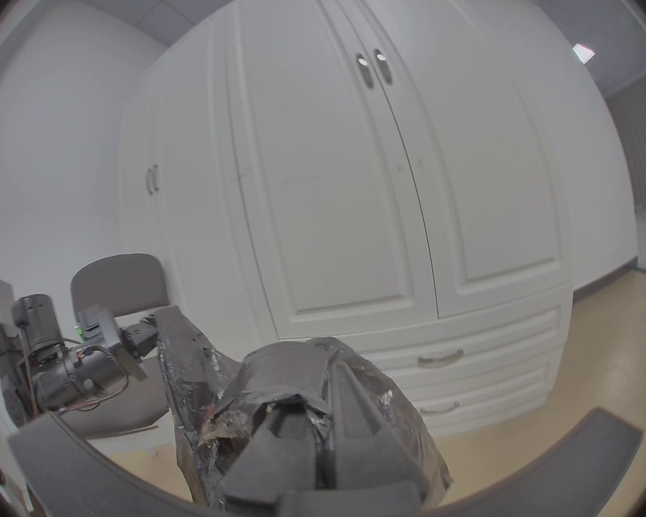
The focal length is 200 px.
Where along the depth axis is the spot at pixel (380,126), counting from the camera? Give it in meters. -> 0.369 m
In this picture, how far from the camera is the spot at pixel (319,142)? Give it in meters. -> 0.406 m
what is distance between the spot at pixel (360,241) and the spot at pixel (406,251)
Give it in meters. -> 0.098 m
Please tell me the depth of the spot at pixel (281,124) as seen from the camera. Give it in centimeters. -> 42.0 cm
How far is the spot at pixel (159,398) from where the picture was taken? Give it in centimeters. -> 29.2 cm
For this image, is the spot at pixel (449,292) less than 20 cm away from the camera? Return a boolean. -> false
